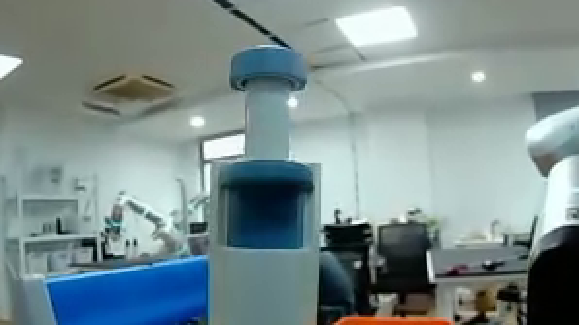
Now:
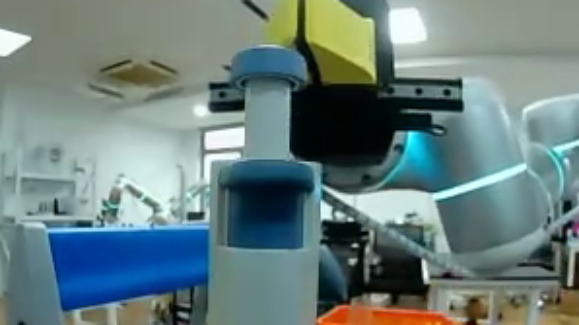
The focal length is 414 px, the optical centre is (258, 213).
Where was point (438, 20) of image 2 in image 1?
[426, 16]
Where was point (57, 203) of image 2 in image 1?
[60, 222]
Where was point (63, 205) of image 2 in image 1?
[66, 224]
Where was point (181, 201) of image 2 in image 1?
[183, 214]
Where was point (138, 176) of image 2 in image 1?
[139, 191]
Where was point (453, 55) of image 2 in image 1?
[445, 49]
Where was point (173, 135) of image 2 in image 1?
[172, 148]
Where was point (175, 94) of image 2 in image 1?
[172, 107]
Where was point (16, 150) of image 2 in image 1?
[16, 173]
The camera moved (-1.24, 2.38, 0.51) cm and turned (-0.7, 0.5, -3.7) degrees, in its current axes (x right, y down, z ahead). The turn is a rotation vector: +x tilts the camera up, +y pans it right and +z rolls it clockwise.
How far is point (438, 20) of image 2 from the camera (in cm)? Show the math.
Match in image 1: (426, 16)
Lens distortion: too large to triangulate
Depth by eye ≈ 292.7 cm
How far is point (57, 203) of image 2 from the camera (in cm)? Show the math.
Match in image 1: (60, 222)
Lens distortion: too large to triangulate
Depth by eye ≈ 467.0 cm
